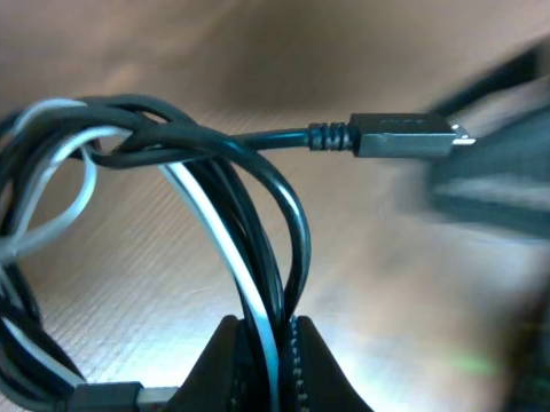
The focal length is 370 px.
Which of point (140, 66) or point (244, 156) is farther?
point (140, 66)

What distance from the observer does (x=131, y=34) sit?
241 mm

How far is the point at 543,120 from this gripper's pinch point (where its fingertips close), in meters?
0.107

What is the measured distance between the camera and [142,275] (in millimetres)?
219

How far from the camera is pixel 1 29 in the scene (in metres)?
0.204

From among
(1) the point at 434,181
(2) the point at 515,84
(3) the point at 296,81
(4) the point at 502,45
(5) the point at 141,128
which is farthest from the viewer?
(4) the point at 502,45

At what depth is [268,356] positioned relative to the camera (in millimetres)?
85

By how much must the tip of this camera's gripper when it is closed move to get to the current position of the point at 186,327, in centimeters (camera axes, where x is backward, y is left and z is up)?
(-13.1, 5.2, -4.1)

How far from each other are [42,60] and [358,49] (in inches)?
10.22

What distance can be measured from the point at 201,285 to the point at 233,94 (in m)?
0.138

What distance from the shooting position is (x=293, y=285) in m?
0.102

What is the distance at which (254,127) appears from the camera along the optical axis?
0.276 metres

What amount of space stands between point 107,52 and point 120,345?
178 mm

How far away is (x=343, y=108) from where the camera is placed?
0.326m

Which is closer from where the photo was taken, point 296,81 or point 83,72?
point 83,72

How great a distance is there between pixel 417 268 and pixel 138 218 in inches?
9.62

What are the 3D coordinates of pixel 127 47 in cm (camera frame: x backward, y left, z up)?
(-23.9, 9.5, 10.3)

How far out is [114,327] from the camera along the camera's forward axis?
207mm

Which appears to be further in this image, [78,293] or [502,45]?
[502,45]

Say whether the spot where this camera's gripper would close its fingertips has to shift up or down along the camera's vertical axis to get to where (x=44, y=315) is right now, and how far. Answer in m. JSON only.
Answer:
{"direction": "down", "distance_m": 0.023}

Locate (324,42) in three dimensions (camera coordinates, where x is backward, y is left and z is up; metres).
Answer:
(-0.328, -0.044, 0.144)

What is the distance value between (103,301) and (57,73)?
0.135 m

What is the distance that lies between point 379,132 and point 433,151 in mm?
19

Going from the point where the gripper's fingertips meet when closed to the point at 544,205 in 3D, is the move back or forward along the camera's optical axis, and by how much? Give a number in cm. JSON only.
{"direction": "forward", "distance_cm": 2.6}

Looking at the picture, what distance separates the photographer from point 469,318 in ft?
1.179

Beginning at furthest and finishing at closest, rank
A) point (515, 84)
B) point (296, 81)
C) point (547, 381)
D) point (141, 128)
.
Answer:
point (547, 381) > point (296, 81) > point (515, 84) > point (141, 128)

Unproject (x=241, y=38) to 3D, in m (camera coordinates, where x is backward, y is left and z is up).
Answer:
(-0.285, 0.026, 0.129)
